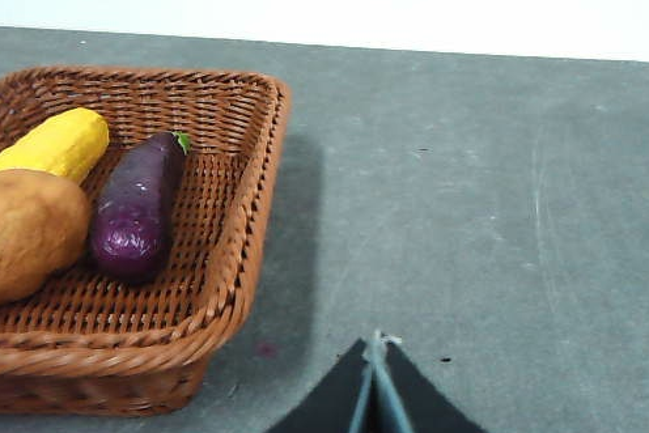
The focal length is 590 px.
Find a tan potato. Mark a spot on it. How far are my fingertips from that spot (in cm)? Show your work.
Where the fingertips would meet: pixel (380, 351), depth: about 13.4 cm
Tan potato: pixel (20, 223), depth: about 26.1 cm
Forward = object depth - fingertip depth = 26.1 - 13.4 = 12.7 cm
Right of the fingertips: about -15.8 cm
Down from the fingertips: about -3.2 cm
Distance = sqrt(forward^2 + right^2 + down^2) = sqrt(12.7^2 + (-15.8)^2 + (-3.2)^2) = 20.5 cm
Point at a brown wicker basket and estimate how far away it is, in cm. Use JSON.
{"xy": [96, 344], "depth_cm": 20.0}
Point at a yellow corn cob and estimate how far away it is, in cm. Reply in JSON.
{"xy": [66, 144], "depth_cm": 35.2}
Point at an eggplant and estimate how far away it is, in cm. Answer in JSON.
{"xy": [130, 238], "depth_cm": 28.3}
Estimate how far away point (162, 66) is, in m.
0.615
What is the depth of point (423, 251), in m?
0.370
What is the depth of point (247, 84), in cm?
42.1
